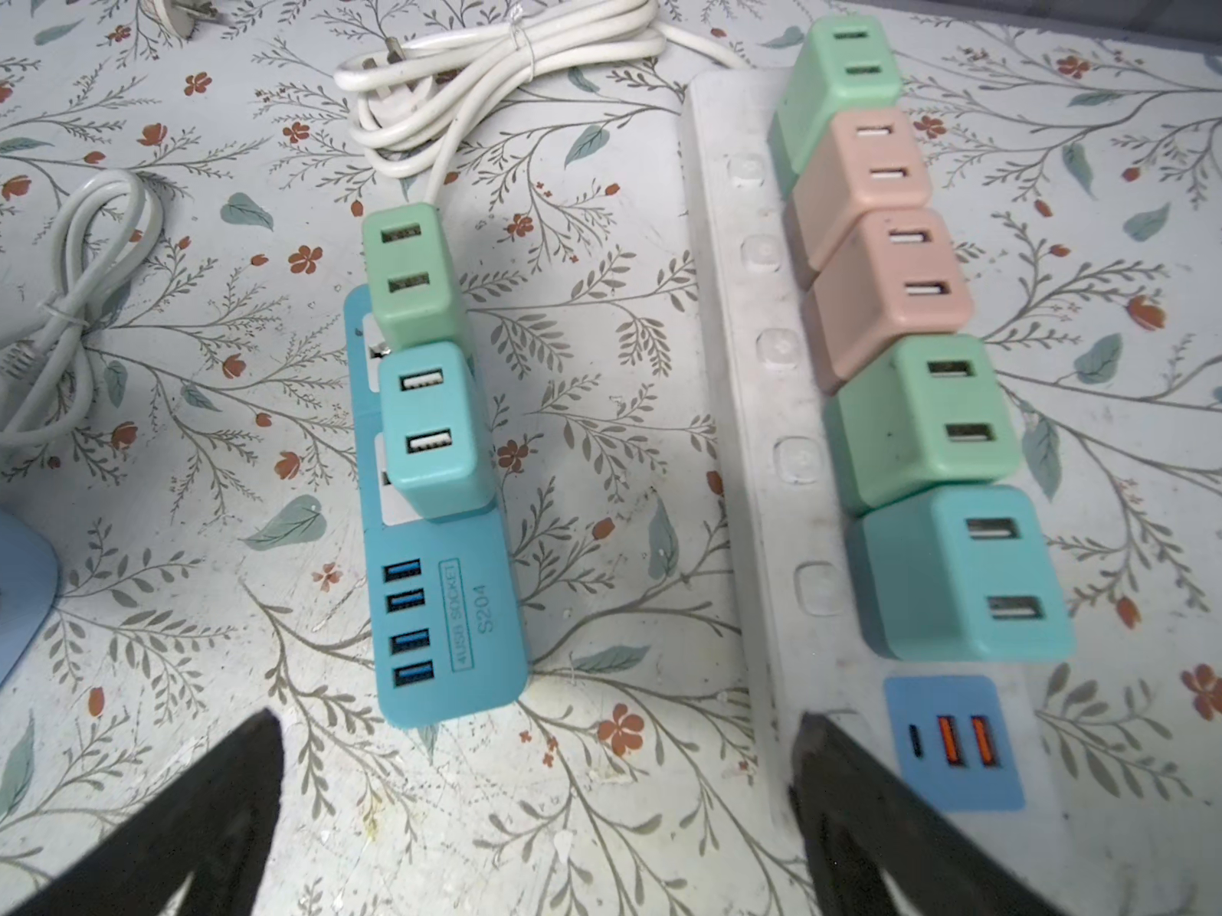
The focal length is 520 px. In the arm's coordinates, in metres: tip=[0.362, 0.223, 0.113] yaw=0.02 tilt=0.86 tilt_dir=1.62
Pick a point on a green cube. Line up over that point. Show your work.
Green cube: pixel (920, 429)
Spot straight below the gripper: (542, 707)
Gap right in the image ≈ 0.105 m
Gap up in the image ≈ 0.068 m
Image right, in the arm's axes = (cos(yaw), sin(yaw)) = (cos(0.02), sin(0.02)) = (1.000, 0.020)
Image up, in the arm's axes = (-sin(yaw), cos(yaw)) = (-0.020, 1.000)
Move = gap right × image right + gap up × image up = 0.105 × (1.000, 0.020) + 0.068 × (-0.020, 1.000) = (0.104, 0.070) m
Target = tip + move = (0.362, 0.223) + (0.104, 0.070) = (0.466, 0.293) m
Length of the move = √(0.104² + 0.070²) = 0.125 m
Lined up to begin with (within 0.02 m)? 0.125 ≥ 0.02, so no
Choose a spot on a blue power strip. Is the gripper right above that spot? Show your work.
Blue power strip: pixel (445, 604)
Spot straight below the gripper: (542, 707)
Gap right in the image ≈ -0.031 m
Gap up in the image ≈ 0.032 m
Image right, in the arm's axes = (cos(yaw), sin(yaw)) = (cos(0.02), sin(0.02)) = (1.000, 0.020)
Image up, in the arm's axes = (-sin(yaw), cos(yaw)) = (-0.020, 1.000)
Move = gap right × image right + gap up × image up = -0.031 × (1.000, 0.020) + 0.032 × (-0.020, 1.000) = (-0.032, 0.031) m
Target = tip + move = (0.362, 0.223) + (-0.032, 0.031) = (0.330, 0.254) m
Length of the move = √((-0.032)² + 0.031²) = 0.045 m
Lined up (within 0.02 m)? 0.045 ≥ 0.02, so no
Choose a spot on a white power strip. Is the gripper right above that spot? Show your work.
White power strip: pixel (813, 662)
Spot straight below the gripper: (542, 707)
Gap right in the image ≈ 0.087 m
Gap up in the image ≈ 0.013 m
Image right, in the arm's axes = (cos(yaw), sin(yaw)) = (cos(0.02), sin(0.02)) = (1.000, 0.020)
Image up, in the arm's axes = (-sin(yaw), cos(yaw)) = (-0.020, 1.000)
Move = gap right × image right + gap up × image up = 0.087 × (1.000, 0.020) + 0.013 × (-0.020, 1.000) = (0.087, 0.015) m
Target = tip + move = (0.362, 0.223) + (0.087, 0.015) = (0.449, 0.238) m
Length of the move = √(0.087² + 0.015²) = 0.088 m
Lined up (within 0.02 m)? 0.088 ≥ 0.02, so no
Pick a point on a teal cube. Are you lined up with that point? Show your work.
Teal cube: pixel (956, 582)
Spot straight below the gripper: (542, 707)
Gap right in the image ≈ 0.105 m
Gap up in the image ≈ 0.030 m
Image right, in the arm's axes = (cos(yaw), sin(yaw)) = (cos(0.02), sin(0.02)) = (1.000, 0.020)
Image up, in the arm's axes = (-sin(yaw), cos(yaw)) = (-0.020, 1.000)
Move = gap right × image right + gap up × image up = 0.105 × (1.000, 0.020) + 0.030 × (-0.020, 1.000) = (0.104, 0.032) m
Target = tip + move = (0.362, 0.223) + (0.104, 0.032) = (0.466, 0.255) m
Length of the move = √(0.104² + 0.032²) = 0.109 m
Lined up (within 0.02 m)? 0.109 ≥ 0.02, so no
